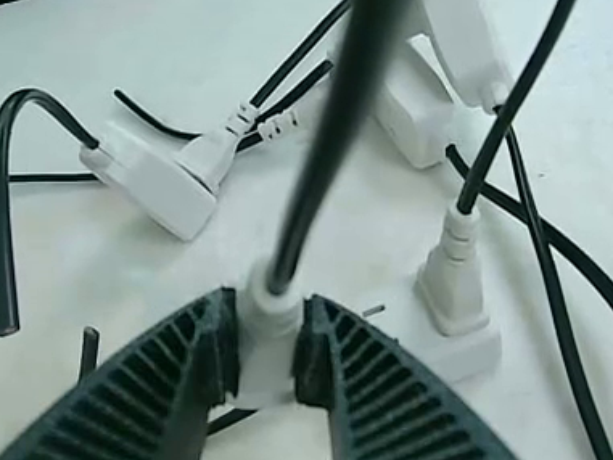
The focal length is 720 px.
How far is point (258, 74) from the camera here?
329mm

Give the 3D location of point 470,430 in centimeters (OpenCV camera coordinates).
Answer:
(2.2, 2.6, 9.7)

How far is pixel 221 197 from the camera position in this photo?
0.945 ft

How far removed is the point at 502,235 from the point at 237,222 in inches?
3.87

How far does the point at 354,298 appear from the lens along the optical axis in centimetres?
24.5

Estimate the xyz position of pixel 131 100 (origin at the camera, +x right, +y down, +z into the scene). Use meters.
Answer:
(-0.082, -0.061, 0.338)

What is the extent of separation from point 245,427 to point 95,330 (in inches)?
2.77

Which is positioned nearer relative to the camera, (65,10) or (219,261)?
(219,261)

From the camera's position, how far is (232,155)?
0.952ft

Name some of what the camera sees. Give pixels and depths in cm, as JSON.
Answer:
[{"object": "white connector", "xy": [148, 180], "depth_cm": 25.8}, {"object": "white plug", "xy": [269, 298], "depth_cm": 12.7}]

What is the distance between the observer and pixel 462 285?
19.6cm

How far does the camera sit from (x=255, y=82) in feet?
1.071

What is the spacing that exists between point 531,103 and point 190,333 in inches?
7.85

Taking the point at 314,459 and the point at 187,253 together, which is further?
the point at 187,253

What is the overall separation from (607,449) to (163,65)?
257mm

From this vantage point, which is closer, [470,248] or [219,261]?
[470,248]

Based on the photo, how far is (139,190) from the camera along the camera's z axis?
0.258 m

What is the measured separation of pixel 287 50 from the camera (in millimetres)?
335
